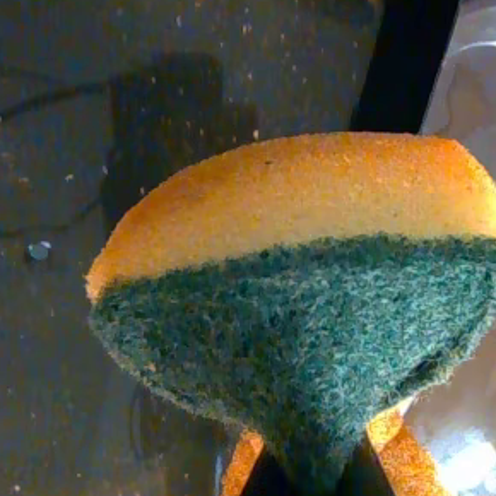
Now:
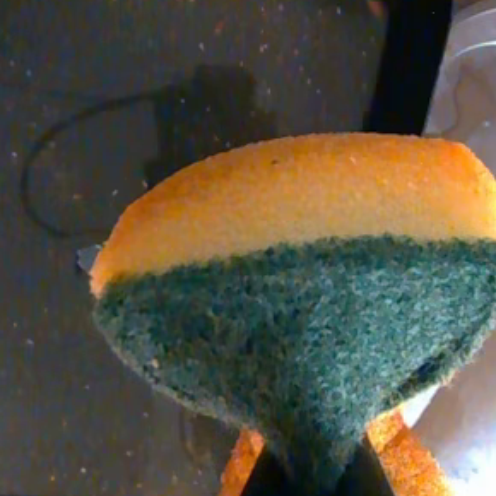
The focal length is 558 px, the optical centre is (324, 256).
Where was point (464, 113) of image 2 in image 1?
[457, 113]
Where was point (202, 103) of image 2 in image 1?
[175, 84]
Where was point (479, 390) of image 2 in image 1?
[453, 408]
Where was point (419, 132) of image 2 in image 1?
[415, 130]
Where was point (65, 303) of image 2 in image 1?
[5, 298]
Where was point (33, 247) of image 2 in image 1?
out of view
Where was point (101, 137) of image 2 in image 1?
[57, 114]
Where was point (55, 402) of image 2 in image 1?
out of view
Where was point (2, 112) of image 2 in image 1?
out of view
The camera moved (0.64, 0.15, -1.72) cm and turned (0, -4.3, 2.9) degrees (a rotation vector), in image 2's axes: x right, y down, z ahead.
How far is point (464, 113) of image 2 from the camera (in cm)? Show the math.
Same point in image 1: (457, 113)
Lens distortion: small
Corrected for the turn = (457, 113) rotated by (0, 4.3, -2.9) degrees = (494, 102)
Disparity in x = 494 - 464 = 30 px
Pixels from centre = 494 - 324 = 170 px
Depth = (focal length * move right - pixels from centre * move ahead) / disparity = (558 * 0.64 - 170 * (-1.72)) / 30 = (357.12 - (-292.4)) / 30 = 649.52 / 30 = 21.7 cm
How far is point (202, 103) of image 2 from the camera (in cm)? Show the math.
Same point in image 1: (175, 84)
Lens distortion: small
Corrected for the turn = (175, 84) rotated by (0, 4.3, -2.9) degrees = (211, 94)
Disparity in x = 211 - 202 = 9 px, too small to triangulate
Depth by eye: about 20.1 cm
